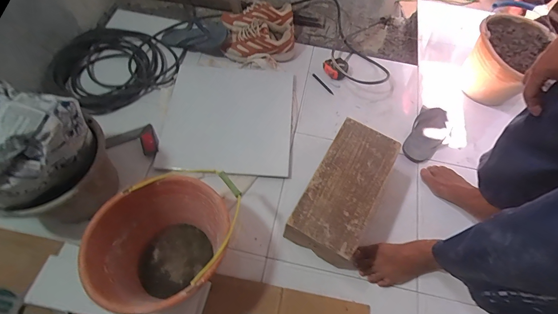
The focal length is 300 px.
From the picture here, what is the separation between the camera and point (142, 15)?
4.076 feet

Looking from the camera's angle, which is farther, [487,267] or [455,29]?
[455,29]

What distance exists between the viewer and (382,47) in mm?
1264

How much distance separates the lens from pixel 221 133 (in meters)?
1.01

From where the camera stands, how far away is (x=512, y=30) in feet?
3.27

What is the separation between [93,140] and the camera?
0.71 m

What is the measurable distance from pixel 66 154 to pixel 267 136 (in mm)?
607

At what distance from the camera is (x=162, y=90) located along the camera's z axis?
3.388 ft

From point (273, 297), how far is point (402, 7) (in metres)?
1.62

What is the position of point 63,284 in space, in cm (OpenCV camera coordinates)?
(-52.9, 31.4, 73.7)

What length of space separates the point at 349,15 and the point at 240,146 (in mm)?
792

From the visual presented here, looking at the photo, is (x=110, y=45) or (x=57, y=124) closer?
(x=57, y=124)

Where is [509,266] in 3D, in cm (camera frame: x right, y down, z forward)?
(37.0, 17.6, 48.2)

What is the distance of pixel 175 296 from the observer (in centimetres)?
55.6

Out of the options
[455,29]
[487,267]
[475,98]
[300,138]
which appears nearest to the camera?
[487,267]

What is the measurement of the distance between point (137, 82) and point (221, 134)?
346 mm

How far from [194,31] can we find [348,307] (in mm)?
1081

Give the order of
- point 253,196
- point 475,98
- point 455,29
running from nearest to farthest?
point 253,196
point 475,98
point 455,29

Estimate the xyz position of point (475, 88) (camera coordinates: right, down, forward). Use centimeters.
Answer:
(70.5, -24.7, 107.6)

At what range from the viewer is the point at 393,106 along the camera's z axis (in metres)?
1.04

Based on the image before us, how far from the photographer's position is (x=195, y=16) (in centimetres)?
133.8

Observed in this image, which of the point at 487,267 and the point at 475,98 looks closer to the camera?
the point at 487,267

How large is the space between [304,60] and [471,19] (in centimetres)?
123.3
